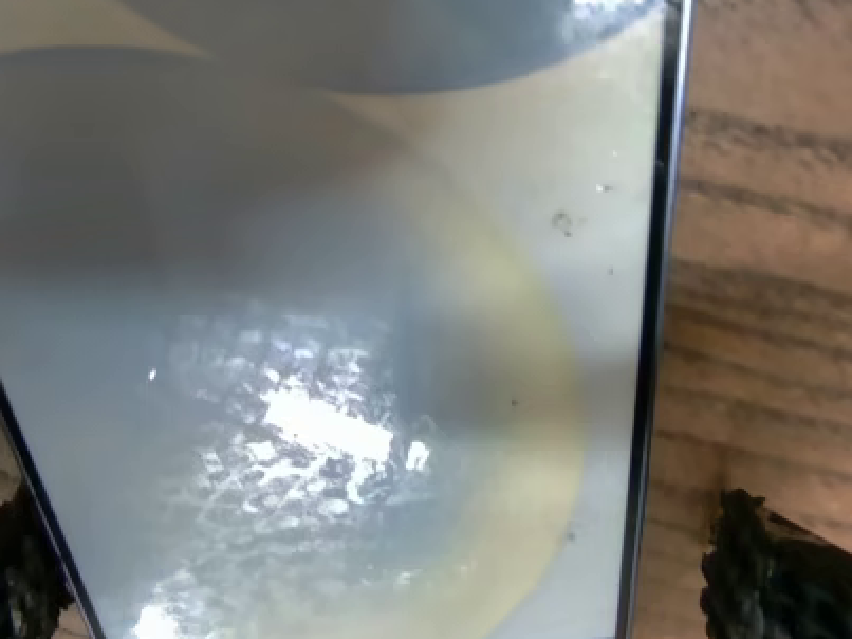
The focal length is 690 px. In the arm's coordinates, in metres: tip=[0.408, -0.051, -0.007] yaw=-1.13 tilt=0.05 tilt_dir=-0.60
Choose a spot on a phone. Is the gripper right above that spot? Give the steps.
Phone: pixel (282, 132)
Going straight down, the gripper lands at: (388, 534)
Error right in the picture ≈ -0.011 m
Error up in the picture ≈ 0.056 m
Picture right, in the arm's axes = (cos(yaw), sin(yaw)) = (cos(-1.13), sin(-1.13)) = (0.427, -0.904)
Picture up, in the arm's axes = (-sin(yaw), cos(yaw)) = (0.904, 0.427)
Move = error right × picture right + error up × picture up = -0.011 × (0.427, -0.904) + 0.056 × (0.904, 0.427) = (0.046, 0.034) m
Target = tip + move = (0.408, -0.051) + (0.046, 0.034) = (0.454, -0.017) m
Length of the move = √(0.046² + 0.034²) = 0.057 m
Lined up (within 0.02 m)? 0.057 ≥ 0.02, so no
